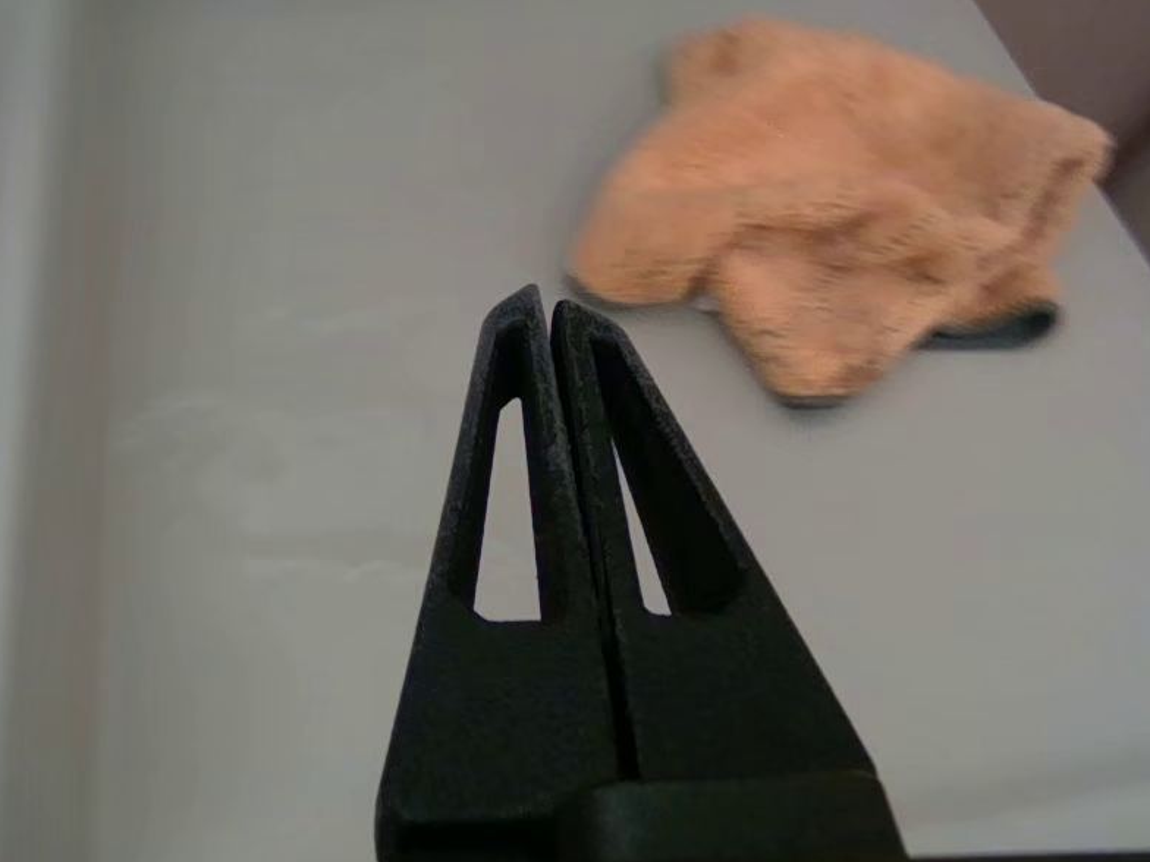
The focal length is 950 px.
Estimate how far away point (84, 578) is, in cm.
25.6
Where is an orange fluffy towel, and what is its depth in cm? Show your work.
Location: (845, 189)
Edges: (631, 150), (1055, 302)
Span in the image = sqrt((1055 - 631)^2 + (302 - 150)^2) = 450 px
Real span ≈ 14.9 cm
Depth = focal length * real span / span in the image = 950 * 14.9 / 450 = 31.5 cm
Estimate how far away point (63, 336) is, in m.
0.27
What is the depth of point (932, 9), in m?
0.41
